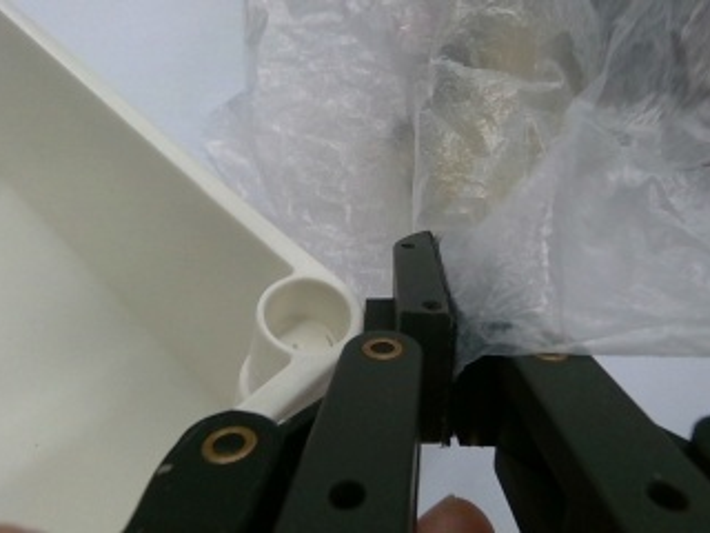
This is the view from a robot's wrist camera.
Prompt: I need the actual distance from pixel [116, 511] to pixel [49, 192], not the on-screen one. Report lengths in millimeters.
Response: 104 millimeters

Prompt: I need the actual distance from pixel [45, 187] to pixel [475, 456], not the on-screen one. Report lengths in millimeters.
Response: 172 millimeters

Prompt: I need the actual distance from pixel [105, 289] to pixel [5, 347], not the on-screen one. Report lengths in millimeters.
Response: 32 millimeters

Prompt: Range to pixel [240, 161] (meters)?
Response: 0.219 meters

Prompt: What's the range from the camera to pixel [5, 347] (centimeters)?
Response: 15.4 centimeters

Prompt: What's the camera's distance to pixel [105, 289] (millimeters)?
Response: 172 millimeters

